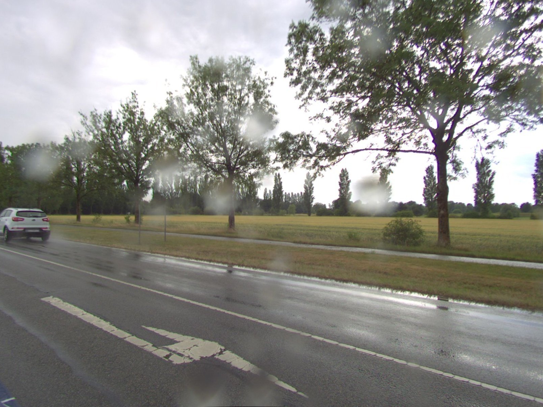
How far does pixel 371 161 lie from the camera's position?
65.3ft

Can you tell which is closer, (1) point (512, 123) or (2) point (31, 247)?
(2) point (31, 247)

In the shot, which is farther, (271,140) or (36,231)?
(271,140)

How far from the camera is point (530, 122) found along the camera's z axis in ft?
57.9

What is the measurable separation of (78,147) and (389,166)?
38.0 m

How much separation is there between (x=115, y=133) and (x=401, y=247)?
81.0 feet

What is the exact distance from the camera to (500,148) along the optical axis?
1817cm

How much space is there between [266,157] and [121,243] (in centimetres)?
1078

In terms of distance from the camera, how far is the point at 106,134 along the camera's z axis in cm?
3387

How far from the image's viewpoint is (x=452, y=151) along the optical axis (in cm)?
1757

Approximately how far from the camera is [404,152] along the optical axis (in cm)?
1627

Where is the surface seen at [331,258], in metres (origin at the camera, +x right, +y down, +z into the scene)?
(2.01, 1.80, 11.57)

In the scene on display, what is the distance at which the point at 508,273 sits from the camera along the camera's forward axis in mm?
9198

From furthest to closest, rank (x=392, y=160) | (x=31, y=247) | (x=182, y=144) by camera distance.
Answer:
1. (x=182, y=144)
2. (x=392, y=160)
3. (x=31, y=247)

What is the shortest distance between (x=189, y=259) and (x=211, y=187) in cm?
1589

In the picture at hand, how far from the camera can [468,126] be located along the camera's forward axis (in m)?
16.9

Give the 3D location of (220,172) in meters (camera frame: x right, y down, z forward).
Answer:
(-3.49, -2.02, 22.67)

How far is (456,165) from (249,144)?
11629 mm

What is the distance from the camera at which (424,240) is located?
672 inches

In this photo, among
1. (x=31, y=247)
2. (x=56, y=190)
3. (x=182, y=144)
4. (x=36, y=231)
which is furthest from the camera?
(x=56, y=190)

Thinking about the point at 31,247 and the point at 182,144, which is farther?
the point at 182,144

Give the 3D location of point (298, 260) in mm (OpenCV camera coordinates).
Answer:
(895, 1849, 11334)

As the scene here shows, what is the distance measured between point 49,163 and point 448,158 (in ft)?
128
